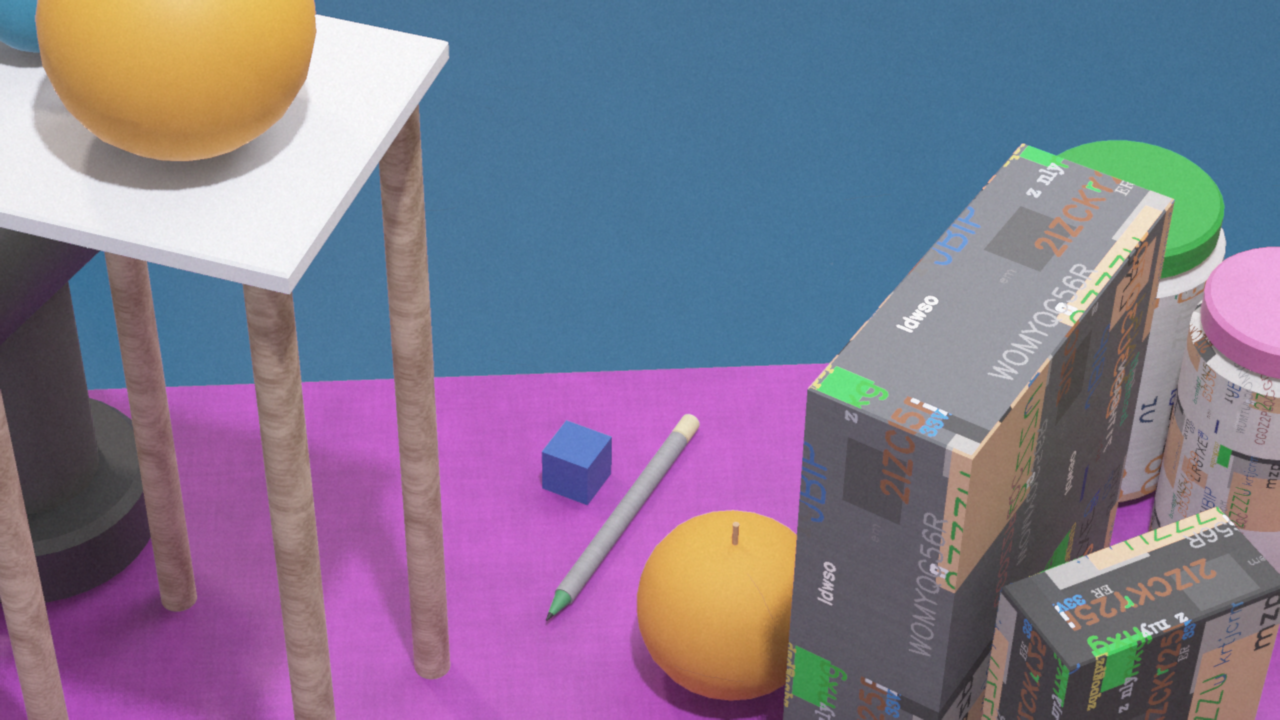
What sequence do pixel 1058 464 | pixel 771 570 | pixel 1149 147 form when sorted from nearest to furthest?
pixel 1058 464 < pixel 771 570 < pixel 1149 147

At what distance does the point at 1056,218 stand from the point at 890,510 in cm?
12.8

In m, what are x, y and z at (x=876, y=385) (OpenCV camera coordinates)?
(0.076, 0.008, 0.839)

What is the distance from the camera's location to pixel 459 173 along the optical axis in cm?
233.0

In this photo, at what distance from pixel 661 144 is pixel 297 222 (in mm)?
1603

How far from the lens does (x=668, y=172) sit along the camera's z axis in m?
2.334

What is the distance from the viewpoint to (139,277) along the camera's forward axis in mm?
941

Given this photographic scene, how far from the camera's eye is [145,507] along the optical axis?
1.070 meters

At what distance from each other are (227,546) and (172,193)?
32.7cm

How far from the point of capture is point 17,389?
100.4 cm

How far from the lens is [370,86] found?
32.49 inches

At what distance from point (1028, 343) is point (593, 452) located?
0.285 meters

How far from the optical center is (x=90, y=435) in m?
1.053

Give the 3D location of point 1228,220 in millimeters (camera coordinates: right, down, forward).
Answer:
(516, -122, 2292)

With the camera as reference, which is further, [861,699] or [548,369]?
[548,369]

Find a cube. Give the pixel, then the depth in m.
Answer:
(576, 462), 1.091 m

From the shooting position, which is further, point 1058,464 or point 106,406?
point 106,406

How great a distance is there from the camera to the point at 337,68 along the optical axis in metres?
0.832
